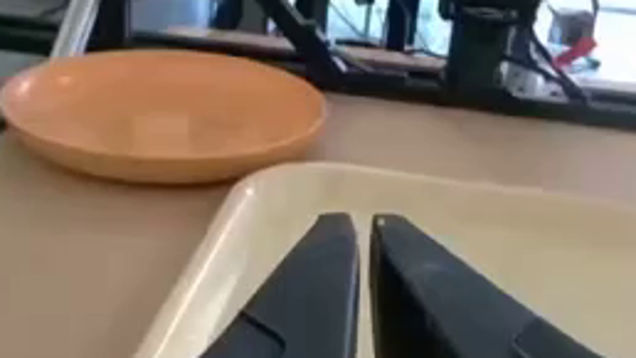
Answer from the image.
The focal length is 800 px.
Question: From this vantage point, how far off is the spot at pixel (427, 324)?
(A) 8 cm (B) 4 cm (C) 17 cm
Answer: (A) 8 cm

Question: Let me know the depth of the spot at pixel (87, 312).
(A) 62 cm (B) 37 cm (C) 106 cm (D) 180 cm
Answer: (B) 37 cm

Question: Is the spot at pixel (104, 8) less than 100 cm from the camera?
(A) No (B) Yes
Answer: (B) Yes

Question: How far is the spot at pixel (173, 161) from me, looking through this camera?
(A) 46 cm (B) 25 cm
Answer: (A) 46 cm

Question: Estimate the camera's range to the spot at pixel (304, 43).
(A) 19 cm (B) 11 cm (C) 35 cm (D) 63 cm
Answer: (D) 63 cm

Question: Need depth of the spot at pixel (11, 191) from the camera.
(A) 46 cm (B) 115 cm (C) 73 cm
Answer: (A) 46 cm

Question: For this image, determine the depth of the spot at pixel (208, 203).
(A) 97 cm (B) 22 cm (C) 203 cm (D) 46 cm
Answer: (D) 46 cm

Question: Say how far the spot at pixel (11, 191) is from the spot at pixel (427, 324).
(A) 43 cm (B) 15 cm (C) 30 cm (D) 21 cm
Answer: (A) 43 cm

